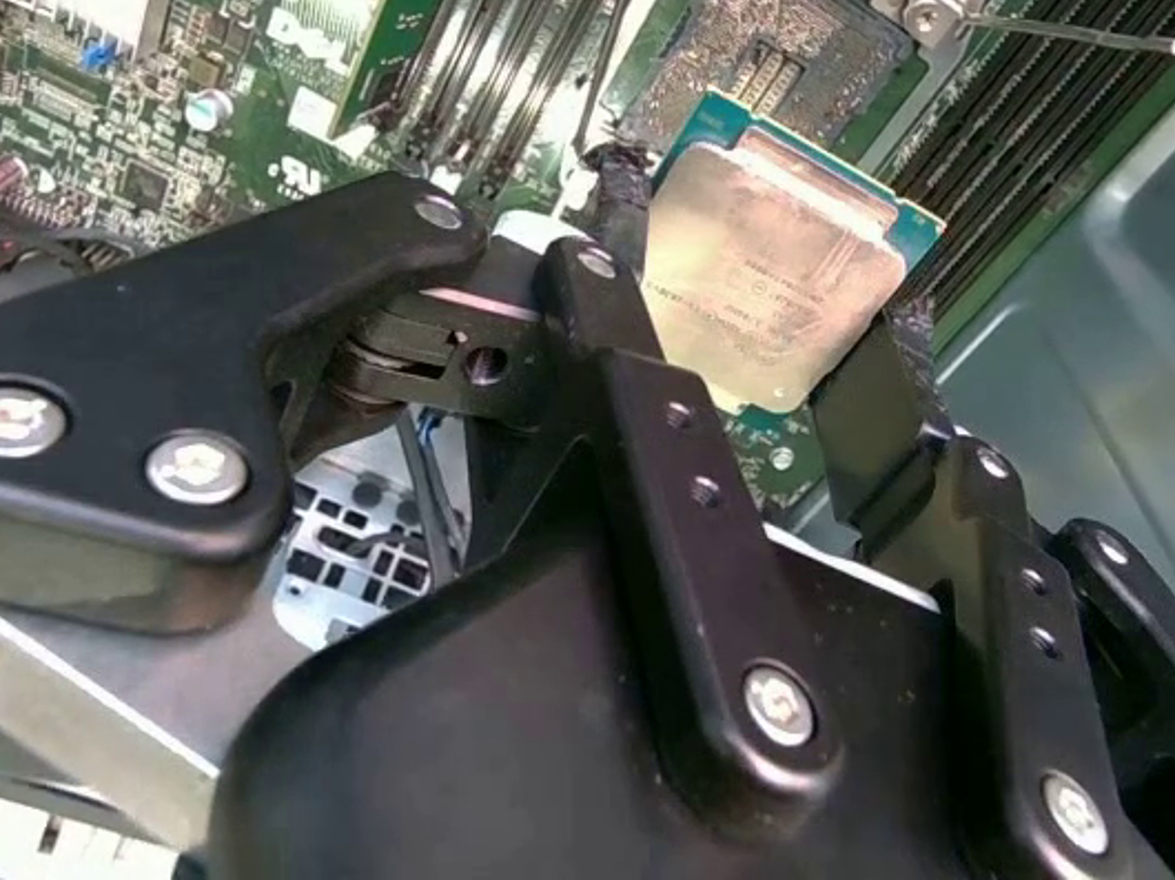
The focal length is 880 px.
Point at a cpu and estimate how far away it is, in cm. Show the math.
Pixel: (774, 260)
Endpoints: (649, 198), (864, 328)
Apparent size = sqrt((864 - 649)**2 + (328 - 198)**2) = 251 px
Real size ~ 4.2 cm
Depth = focal length * real size / apparent size = 880 * 4.2 / 251 = 14.7 cm
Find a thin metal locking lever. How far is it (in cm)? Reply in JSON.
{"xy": [1085, 34], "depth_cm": 16.2}
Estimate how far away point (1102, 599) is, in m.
0.11
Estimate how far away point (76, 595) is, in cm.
5.6
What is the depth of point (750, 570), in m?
0.07
